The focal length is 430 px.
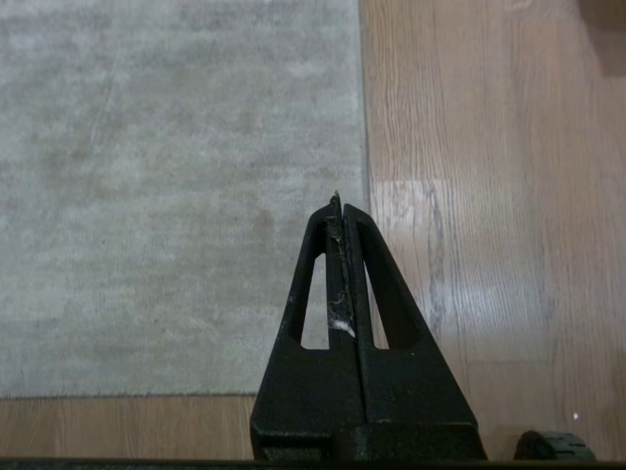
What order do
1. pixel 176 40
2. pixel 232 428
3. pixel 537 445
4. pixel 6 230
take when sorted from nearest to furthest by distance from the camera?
1. pixel 537 445
2. pixel 232 428
3. pixel 6 230
4. pixel 176 40

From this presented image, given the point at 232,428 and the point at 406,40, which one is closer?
the point at 232,428

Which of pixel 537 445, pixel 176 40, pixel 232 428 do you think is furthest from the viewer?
pixel 176 40

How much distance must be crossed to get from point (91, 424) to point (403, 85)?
74.8cm

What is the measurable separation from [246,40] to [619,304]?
75.6 cm

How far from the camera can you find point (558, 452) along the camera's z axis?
50.3 centimetres

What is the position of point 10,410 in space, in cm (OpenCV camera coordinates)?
(-47.4, 27.4, 63.8)

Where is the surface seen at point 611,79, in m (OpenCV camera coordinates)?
(0.520, -0.270, 0.744)

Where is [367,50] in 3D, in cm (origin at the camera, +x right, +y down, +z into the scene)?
(9.5, -32.6, 75.0)

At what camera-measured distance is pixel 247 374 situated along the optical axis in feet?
2.063

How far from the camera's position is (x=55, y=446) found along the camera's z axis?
0.621 m

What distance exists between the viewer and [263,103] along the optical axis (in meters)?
0.723

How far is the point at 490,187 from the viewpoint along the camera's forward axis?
70.3 centimetres

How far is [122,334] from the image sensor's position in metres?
0.645

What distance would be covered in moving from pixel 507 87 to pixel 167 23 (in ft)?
2.005

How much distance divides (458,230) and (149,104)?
22.09 inches

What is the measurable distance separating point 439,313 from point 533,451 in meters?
0.218

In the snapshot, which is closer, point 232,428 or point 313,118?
point 232,428

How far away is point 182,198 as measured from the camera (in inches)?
27.09

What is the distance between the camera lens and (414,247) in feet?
2.242

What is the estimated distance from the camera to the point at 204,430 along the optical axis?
622 mm

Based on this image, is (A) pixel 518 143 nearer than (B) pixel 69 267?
No

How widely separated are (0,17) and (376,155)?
0.719 metres
